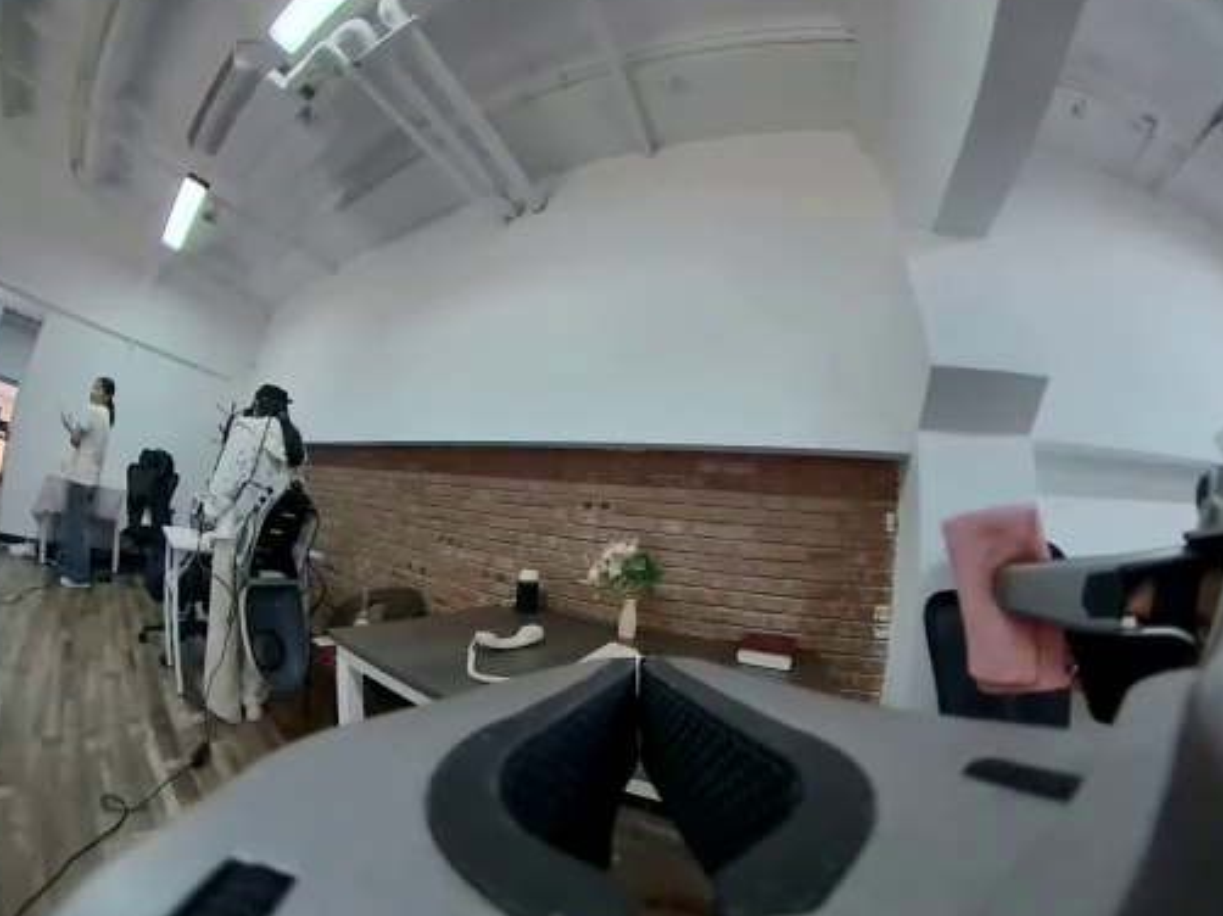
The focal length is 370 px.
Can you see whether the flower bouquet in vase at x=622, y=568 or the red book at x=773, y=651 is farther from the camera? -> The flower bouquet in vase
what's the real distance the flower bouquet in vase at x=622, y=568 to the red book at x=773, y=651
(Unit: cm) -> About 53.0 cm
